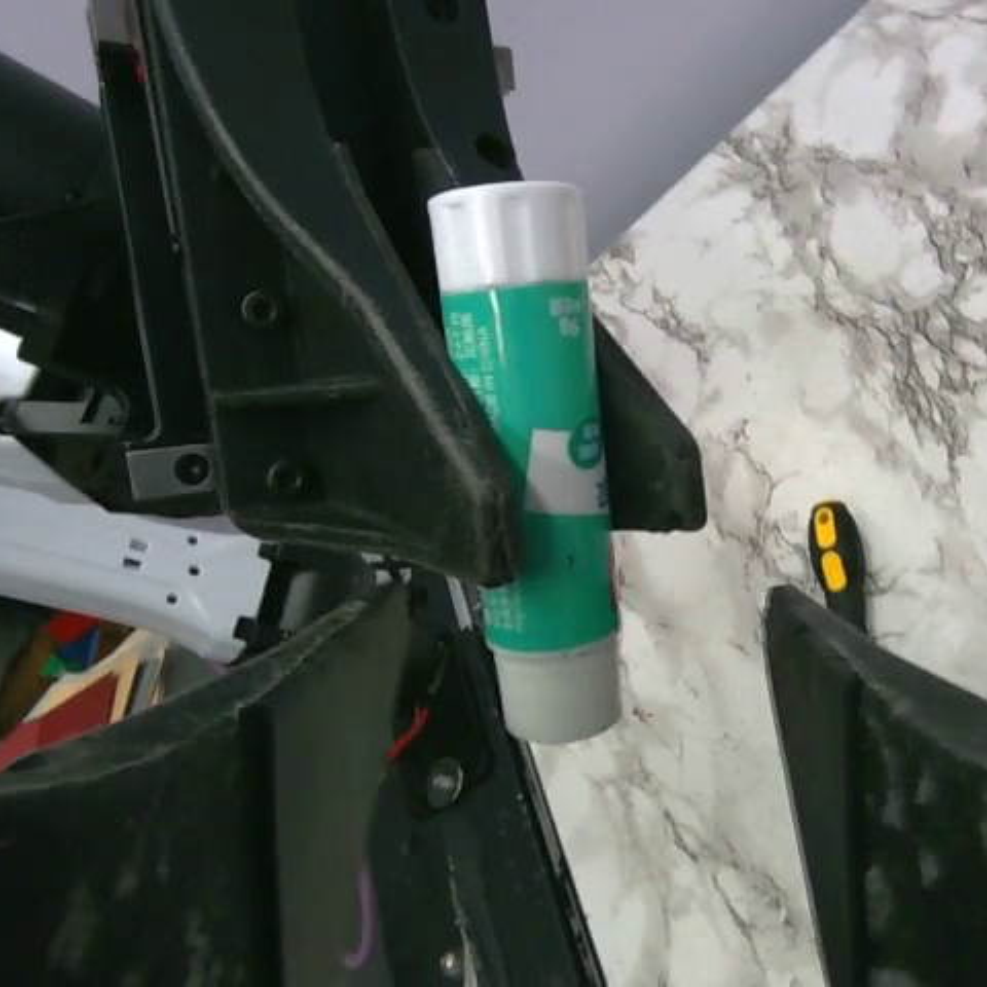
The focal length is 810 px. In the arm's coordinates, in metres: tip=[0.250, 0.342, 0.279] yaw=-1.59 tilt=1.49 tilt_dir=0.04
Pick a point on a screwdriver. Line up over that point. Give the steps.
Screwdriver: at (833, 547)
Where the gripper would land: (583, 605)
Error right in the picture ≈ -0.022 m, after correcting for the viewing angle (in raw pixels, the point is right of the landing spot)
Error up in the picture ≈ 0.135 m
Picture right, in the arm's axes = (cos(yaw), sin(yaw)) = (cos(-1.59), sin(-1.59)) = (-0.019, -1.000)
Picture up, in the arm's axes = (-sin(yaw), cos(yaw)) = (1.000, -0.019)
Move = error right × picture right + error up × picture up = -0.022 × (-0.019, -1.000) + 0.135 × (1.000, -0.019) = (0.135, 0.019) m
New position = tip + move = (0.250, 0.342) + (0.135, 0.019) = (0.385, 0.361) m
Distance to move = √(0.135² + 0.019²) = 0.136 m
Already lined up (within 0.02 m)? 0.136 ≥ 0.02, so no
